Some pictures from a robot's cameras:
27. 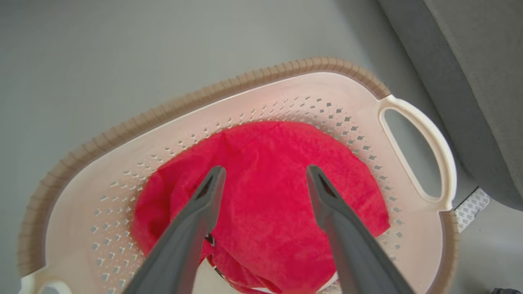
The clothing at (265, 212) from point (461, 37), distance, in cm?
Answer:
34.5 centimetres
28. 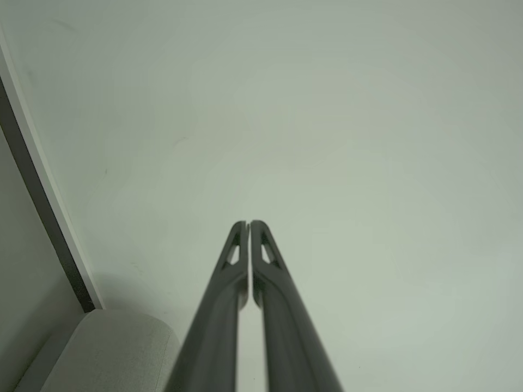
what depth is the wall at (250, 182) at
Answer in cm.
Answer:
60.9 centimetres
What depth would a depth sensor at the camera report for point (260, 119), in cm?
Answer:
54.5 centimetres
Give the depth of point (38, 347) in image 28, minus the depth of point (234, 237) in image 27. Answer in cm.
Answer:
39.6 centimetres
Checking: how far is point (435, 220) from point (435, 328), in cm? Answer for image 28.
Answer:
45.2 centimetres
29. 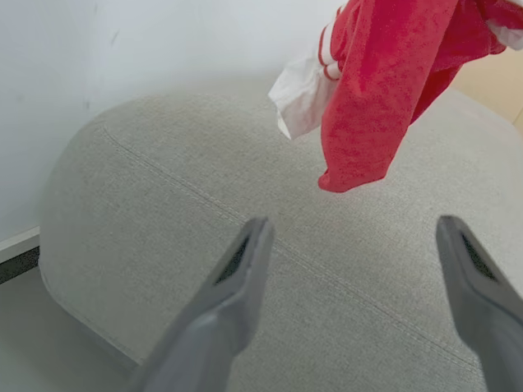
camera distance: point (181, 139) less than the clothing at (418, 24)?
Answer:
no
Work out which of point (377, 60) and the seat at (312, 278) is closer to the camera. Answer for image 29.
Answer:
point (377, 60)
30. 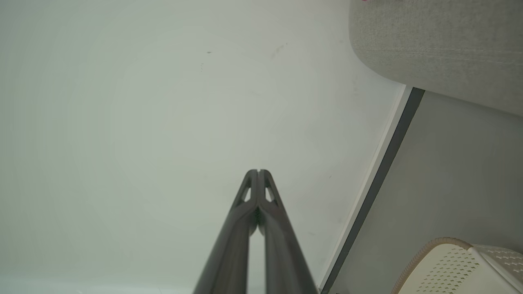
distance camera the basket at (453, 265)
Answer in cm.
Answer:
37.2 centimetres
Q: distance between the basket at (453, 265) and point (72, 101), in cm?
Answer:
95.9 centimetres
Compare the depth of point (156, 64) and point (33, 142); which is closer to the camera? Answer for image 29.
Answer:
point (33, 142)
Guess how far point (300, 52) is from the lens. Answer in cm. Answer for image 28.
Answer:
49.2 centimetres
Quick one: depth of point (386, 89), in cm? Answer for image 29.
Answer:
24.1 centimetres
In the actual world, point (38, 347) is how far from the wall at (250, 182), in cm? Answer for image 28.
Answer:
66.5 centimetres
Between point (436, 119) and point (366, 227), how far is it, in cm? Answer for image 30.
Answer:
44.9 centimetres
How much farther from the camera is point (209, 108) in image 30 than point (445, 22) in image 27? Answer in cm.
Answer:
28.0 centimetres
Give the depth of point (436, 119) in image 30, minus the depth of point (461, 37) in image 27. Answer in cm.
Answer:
25.9 centimetres
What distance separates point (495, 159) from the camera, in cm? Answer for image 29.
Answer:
64.0 centimetres
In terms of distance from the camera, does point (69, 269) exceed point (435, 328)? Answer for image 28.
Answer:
no
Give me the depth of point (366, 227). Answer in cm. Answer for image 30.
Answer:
76.2 centimetres
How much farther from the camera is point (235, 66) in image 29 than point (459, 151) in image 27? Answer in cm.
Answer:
50.7 centimetres
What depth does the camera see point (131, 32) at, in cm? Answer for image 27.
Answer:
29.4 centimetres
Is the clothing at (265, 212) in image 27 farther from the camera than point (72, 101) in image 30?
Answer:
no
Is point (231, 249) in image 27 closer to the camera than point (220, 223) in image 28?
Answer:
yes
